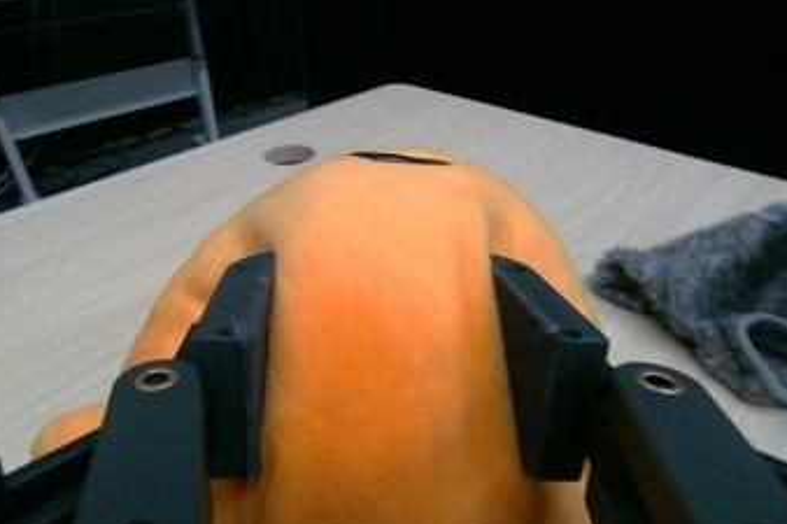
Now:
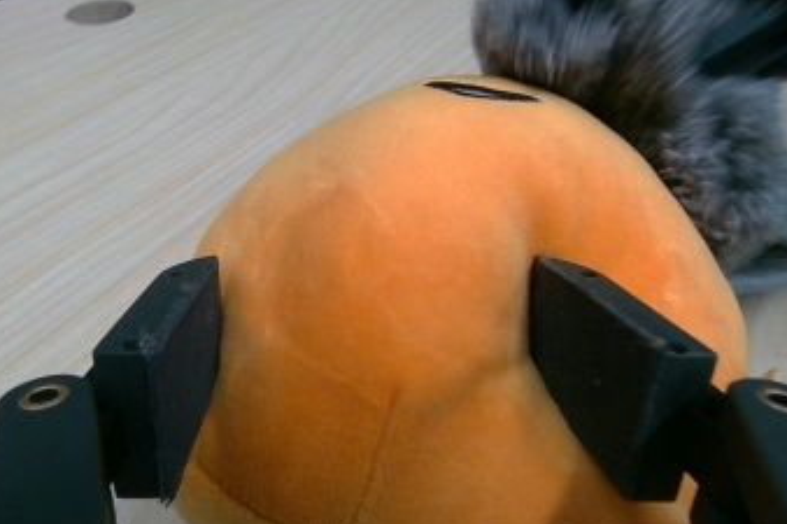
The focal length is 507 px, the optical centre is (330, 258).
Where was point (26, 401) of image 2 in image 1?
on the gripper
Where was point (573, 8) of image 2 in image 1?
moved
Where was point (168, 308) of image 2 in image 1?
on the gripper
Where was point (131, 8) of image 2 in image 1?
[312, 152]
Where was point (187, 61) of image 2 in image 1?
hidden
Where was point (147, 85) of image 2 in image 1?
hidden
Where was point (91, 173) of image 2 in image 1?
hidden
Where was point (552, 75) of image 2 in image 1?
moved
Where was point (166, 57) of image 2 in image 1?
hidden
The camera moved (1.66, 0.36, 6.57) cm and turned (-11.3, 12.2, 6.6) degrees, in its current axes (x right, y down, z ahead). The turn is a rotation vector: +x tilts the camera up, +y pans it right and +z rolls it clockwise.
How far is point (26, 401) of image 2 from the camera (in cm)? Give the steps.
In image 1: it moves with the camera, so can't triangulate
Depth by eye ≈ 6.2 cm
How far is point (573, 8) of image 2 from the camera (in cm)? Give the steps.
In image 1: it moved, so can't triangulate
Depth by eye ≈ 12.8 cm
